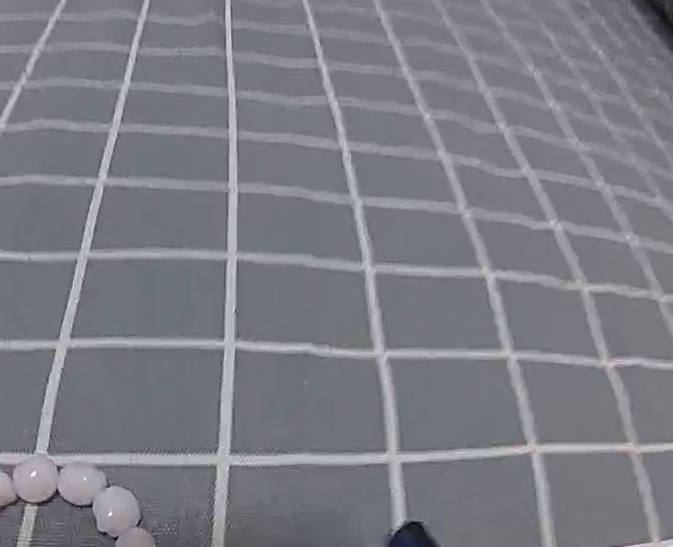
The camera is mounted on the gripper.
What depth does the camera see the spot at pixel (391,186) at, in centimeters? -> 25.7 cm
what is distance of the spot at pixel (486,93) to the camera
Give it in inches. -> 13.4 in
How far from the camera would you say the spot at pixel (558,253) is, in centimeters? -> 25.9 cm
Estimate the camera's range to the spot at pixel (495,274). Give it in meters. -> 0.237 m
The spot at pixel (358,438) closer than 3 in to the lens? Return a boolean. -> false
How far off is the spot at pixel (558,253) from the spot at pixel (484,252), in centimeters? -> 4.1 cm
